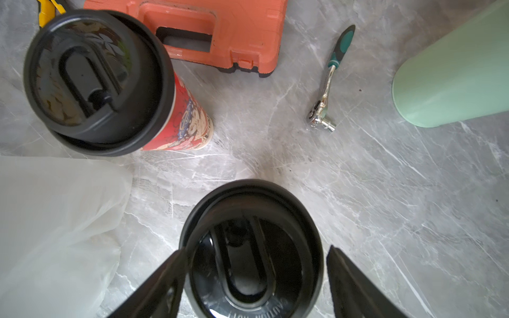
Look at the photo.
Prompt: Need to move the gripper toward the mint-green cup at pixel <451, 84> — which way sideways should it go?
(A) left
(B) right
Response: (B)

Prompt: To end up at the mint-green cup at pixel <451, 84>, should the black lid at pixel <99, 83> be nudged left or right?
(A) right
(B) left
Response: (A)

Prompt: In terms of distance from the camera, is the black lid at pixel <99, 83> closer or farther than the mint-green cup at pixel <451, 84>?
(A) closer
(B) farther
Response: (A)

